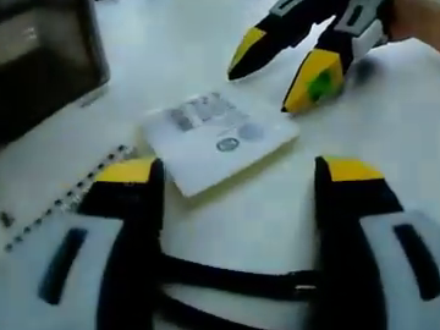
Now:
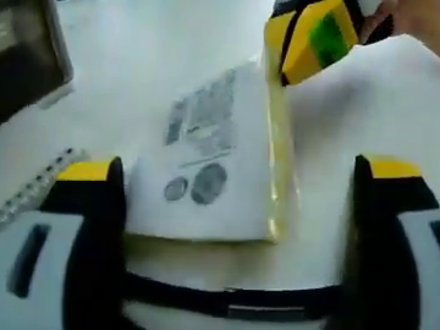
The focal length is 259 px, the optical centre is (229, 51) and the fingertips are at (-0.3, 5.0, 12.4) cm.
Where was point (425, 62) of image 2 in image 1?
[432, 60]
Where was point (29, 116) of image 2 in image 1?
[69, 115]
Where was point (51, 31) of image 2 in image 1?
[90, 33]
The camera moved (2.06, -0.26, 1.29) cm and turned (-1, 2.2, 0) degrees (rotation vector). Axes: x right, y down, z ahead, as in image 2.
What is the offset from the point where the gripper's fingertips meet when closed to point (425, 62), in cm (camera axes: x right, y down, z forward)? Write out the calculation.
In image 1: (432, 60)
Lens distortion: too large to triangulate
Estimated depth ≈ 22.5 cm
Right of the camera ≈ 21.7 cm
Down from the camera ≈ 1.3 cm
Offset = (right, down, depth) - fingertips = (21.7, 1.3, 22.5) - (-0.3, 5.0, 12.4) = (22.0, -3.7, 10.1) cm
Would the fingertips close on that exact spot? no
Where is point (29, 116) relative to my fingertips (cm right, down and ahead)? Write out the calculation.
In image 1: (69, 115)
Lens distortion: too large to triangulate
Estimated depth ≈ 14.6 cm
Right of the camera ≈ -15.0 cm
Down from the camera ≈ 4.9 cm
Offset = (right, down, depth) - fingertips = (-15.0, 4.9, 14.6) - (-0.3, 5.0, 12.4) = (-14.7, -0.1, 2.2) cm
Would the fingertips close on that exact spot? no
